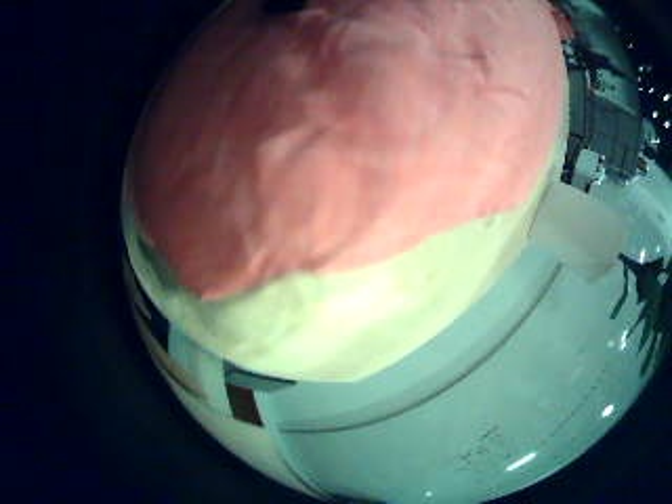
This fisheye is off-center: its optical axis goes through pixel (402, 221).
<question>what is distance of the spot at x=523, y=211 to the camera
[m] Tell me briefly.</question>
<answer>About 0.226 m from the camera.</answer>
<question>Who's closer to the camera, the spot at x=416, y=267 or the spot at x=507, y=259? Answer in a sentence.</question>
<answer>The spot at x=416, y=267 is in front.</answer>
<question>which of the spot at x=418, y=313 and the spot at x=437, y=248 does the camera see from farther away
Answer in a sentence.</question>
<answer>My answer is the spot at x=418, y=313.</answer>
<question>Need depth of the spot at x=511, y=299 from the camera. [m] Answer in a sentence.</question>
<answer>The depth is 0.647 m.</answer>
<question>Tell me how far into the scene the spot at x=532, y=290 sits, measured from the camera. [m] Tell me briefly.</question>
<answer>Approximately 0.628 m.</answer>
